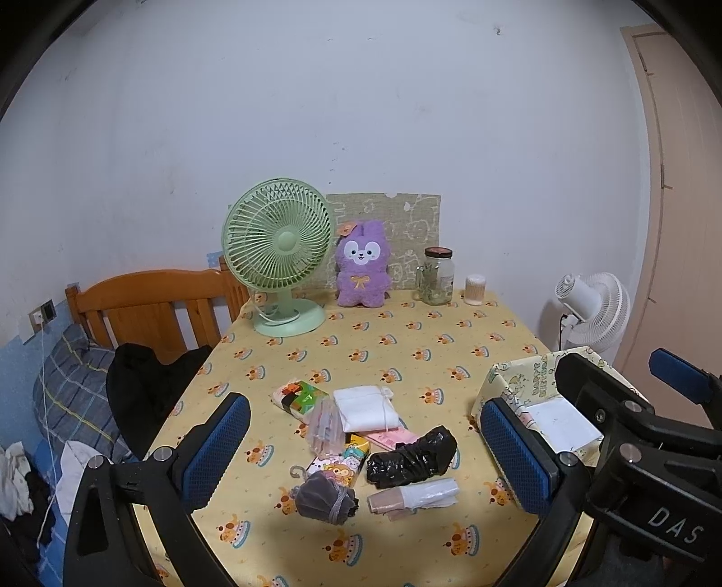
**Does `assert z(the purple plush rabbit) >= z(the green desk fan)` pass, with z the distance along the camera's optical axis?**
yes

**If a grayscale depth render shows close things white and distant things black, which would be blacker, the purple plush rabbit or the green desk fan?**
the purple plush rabbit

